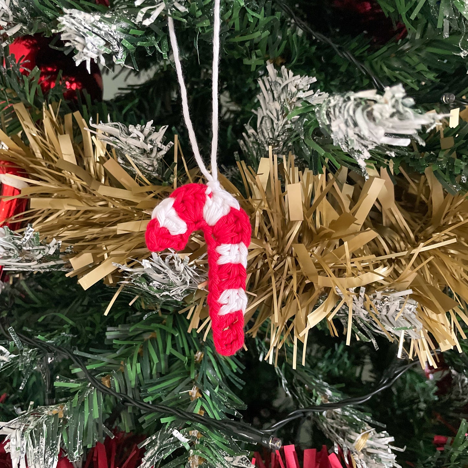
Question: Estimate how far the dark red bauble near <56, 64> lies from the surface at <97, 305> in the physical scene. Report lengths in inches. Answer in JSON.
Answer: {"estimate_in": 5.5}

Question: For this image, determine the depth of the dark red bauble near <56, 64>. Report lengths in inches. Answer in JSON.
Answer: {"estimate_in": 12.6}

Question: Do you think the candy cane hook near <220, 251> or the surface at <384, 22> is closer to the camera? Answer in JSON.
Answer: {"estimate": "candy cane hook near <220, 251>"}

